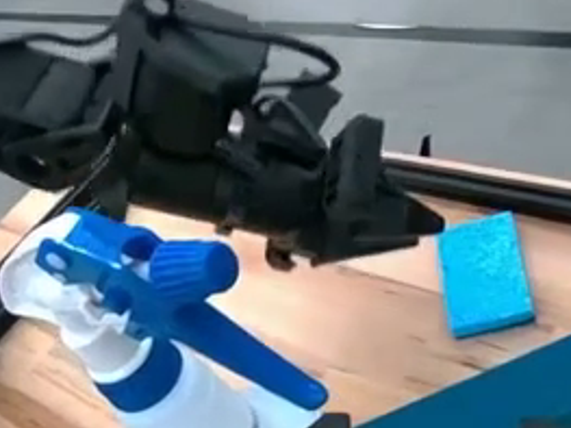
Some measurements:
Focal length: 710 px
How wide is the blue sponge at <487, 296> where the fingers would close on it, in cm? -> 6.3 cm wide.
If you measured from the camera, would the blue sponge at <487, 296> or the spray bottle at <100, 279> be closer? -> The spray bottle is closer to the camera.
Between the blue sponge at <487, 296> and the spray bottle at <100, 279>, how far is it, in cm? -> I get 36.9 cm.
